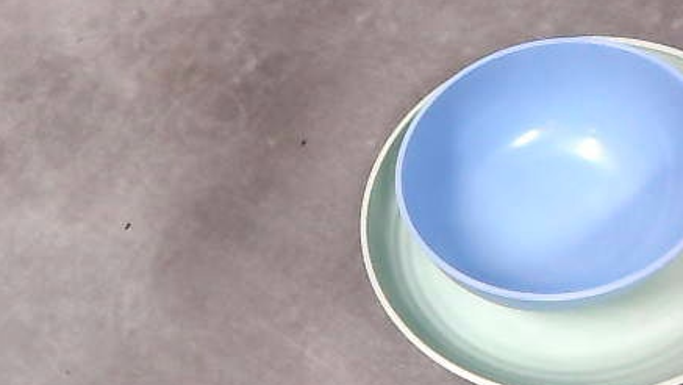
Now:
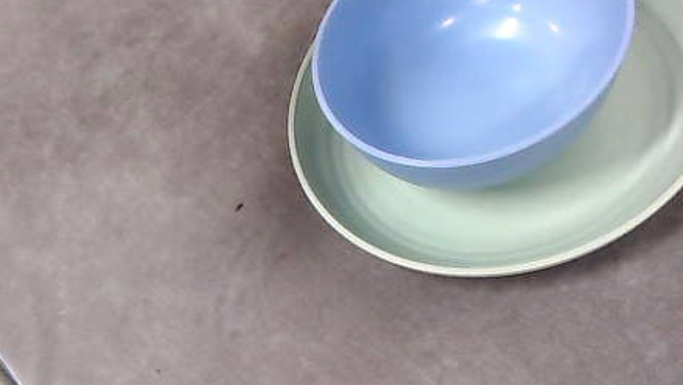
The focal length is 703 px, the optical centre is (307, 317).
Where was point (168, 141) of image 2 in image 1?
[61, 179]
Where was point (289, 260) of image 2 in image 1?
[174, 265]
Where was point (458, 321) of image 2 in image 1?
[315, 295]
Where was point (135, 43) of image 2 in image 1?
[25, 99]
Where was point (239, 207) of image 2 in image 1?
[128, 226]
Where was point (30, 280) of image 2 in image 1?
out of view
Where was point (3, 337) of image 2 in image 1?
out of view
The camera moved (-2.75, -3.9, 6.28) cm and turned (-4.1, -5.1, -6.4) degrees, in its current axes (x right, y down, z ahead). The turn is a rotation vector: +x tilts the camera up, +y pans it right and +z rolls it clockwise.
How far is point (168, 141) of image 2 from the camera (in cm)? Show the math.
In image 1: (61, 179)
Lens distortion: small
Without the rotation = (61, 179) rotated by (4.1, 5.1, 6.4) degrees = (145, 107)
Parallax in y = 107 - 141 = -34 px
Pixels from centre = 107 - 317 = -210 px
Depth = (focal length * move down - pixels from centre * move ahead) / parallax = (703 * (-3.9) - (-210) * 6.28) / (-34) = (-2741.7 - (-1318.8)) / (-34) = -1422.9 / (-34) = 41.9 cm
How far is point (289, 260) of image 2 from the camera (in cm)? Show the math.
In image 1: (174, 265)
Lens distortion: small
Without the rotation = (174, 265) rotated by (4.1, 5.1, 6.4) degrees = (246, 204)
Parallax in y = 204 - 260 = -56 px
Pixels from centre = 204 - 317 = -113 px
Depth = (focal length * move down - pixels from centre * move ahead) / parallax = (703 * (-3.9) - (-113) * 6.28) / (-56) = (-2741.7 - (-709.64)) / (-56) = -2032.06 / (-56) = 36.3 cm
